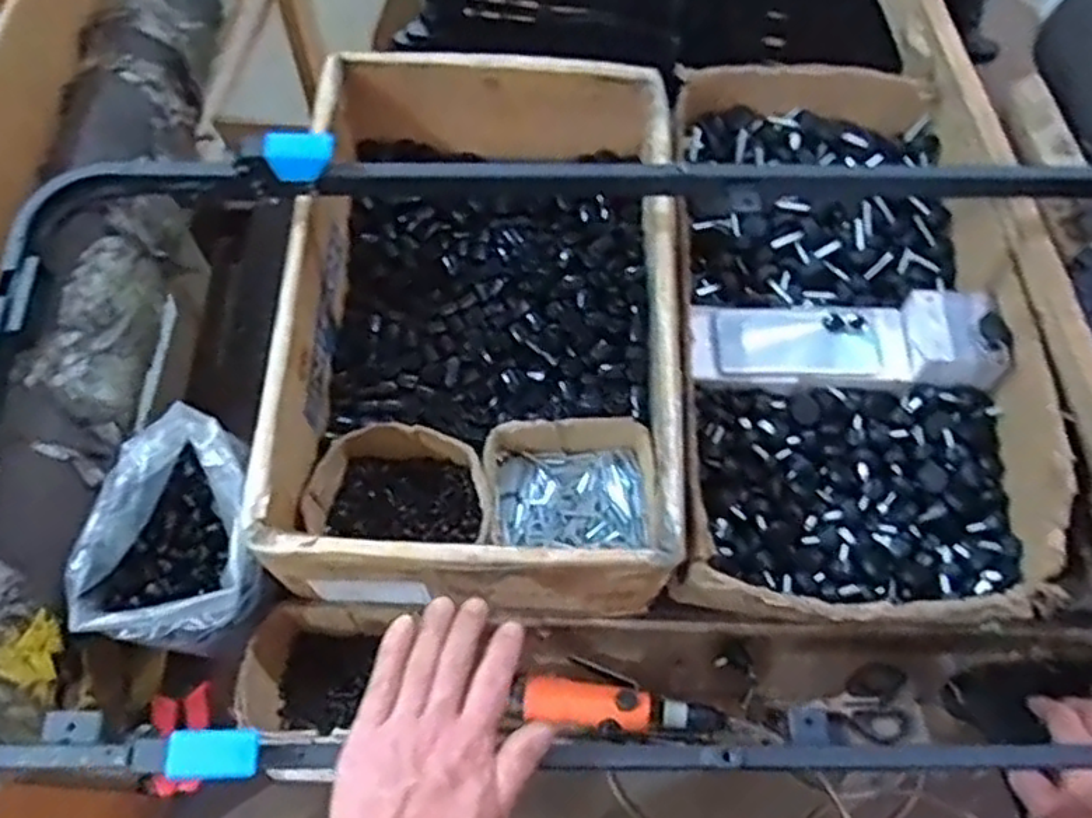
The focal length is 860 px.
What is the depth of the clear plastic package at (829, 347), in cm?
85.2
